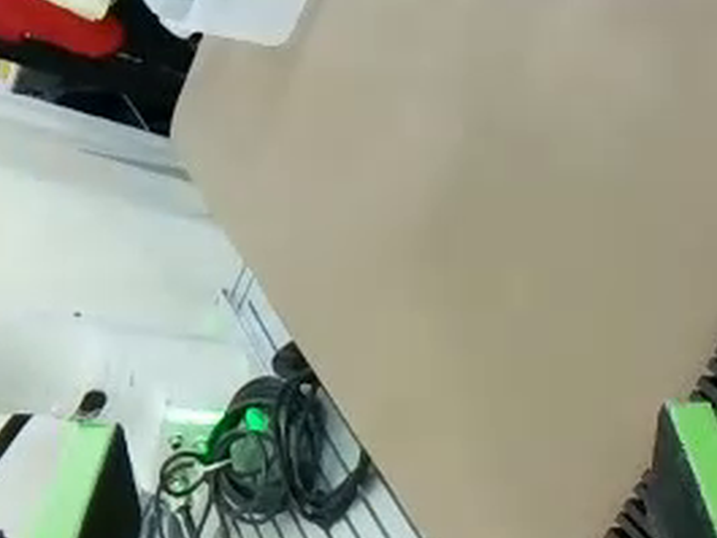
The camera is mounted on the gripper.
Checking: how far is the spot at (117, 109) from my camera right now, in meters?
2.488 m
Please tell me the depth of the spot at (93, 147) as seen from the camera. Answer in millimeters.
2249 mm
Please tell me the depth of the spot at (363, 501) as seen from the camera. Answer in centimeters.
85.0 cm
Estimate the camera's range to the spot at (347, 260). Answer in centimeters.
68.9 cm
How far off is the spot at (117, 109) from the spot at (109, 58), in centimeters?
29.1 cm
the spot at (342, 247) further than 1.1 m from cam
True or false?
False
